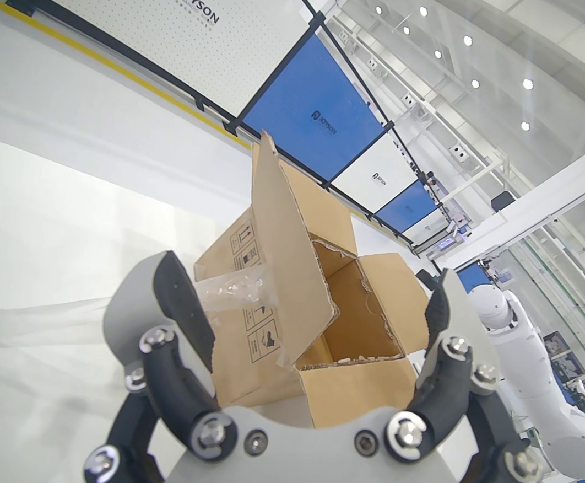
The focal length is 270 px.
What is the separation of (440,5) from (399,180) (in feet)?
13.839

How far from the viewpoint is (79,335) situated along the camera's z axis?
11.40 inches

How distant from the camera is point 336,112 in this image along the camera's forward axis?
259.4 cm

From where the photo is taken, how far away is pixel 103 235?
38.4 cm

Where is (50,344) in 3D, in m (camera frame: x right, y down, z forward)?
(-0.250, 0.106, 0.267)

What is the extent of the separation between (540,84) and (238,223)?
20.664ft

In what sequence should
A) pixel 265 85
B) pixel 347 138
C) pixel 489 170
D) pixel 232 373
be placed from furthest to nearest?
pixel 489 170 → pixel 347 138 → pixel 265 85 → pixel 232 373

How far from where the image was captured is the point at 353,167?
3.243m

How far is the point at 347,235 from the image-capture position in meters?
0.586

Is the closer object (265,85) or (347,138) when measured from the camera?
(265,85)

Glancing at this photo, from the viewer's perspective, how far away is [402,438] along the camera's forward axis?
0.053 meters

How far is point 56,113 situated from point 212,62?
1152 millimetres

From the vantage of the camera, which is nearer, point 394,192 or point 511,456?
point 511,456

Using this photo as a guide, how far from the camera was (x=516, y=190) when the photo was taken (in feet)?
16.076

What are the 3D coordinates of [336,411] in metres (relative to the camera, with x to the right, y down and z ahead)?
(0.045, 0.175, 0.255)

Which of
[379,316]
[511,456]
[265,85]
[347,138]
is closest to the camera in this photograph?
[511,456]

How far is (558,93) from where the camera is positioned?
3847 millimetres

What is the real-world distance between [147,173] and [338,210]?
1262mm

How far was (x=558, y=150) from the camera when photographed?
434.9 centimetres

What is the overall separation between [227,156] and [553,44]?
5190mm

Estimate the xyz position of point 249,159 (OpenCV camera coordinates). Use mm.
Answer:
(-371, -722, 2373)

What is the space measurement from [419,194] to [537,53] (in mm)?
3147

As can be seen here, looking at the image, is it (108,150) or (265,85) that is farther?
(265,85)
